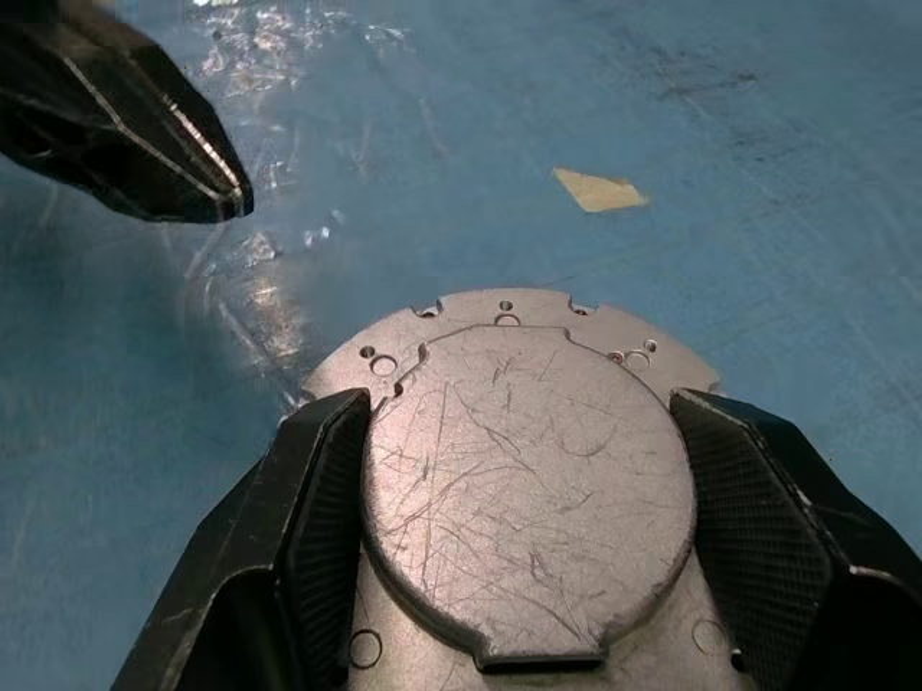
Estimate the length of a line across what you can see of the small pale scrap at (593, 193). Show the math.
Actual size ≈ 3.0 cm
Opposite edges: (565, 188), (647, 203)
Apparent size = sqrt((647 - 565)^2 + (203 - 188)^2) = 83 px
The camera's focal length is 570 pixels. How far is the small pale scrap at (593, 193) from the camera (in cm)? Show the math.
Distance = focal length * actual size / apparent size = 570 * 3.0 / 83 = 20.6 cm
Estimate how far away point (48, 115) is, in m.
0.09
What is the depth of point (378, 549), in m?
0.08
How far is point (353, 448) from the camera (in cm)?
8.8
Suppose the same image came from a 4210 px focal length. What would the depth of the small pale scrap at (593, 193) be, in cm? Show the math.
Distance = focal length * actual size / apparent size = 4210 * 3.0 / 83 = 152.2 cm
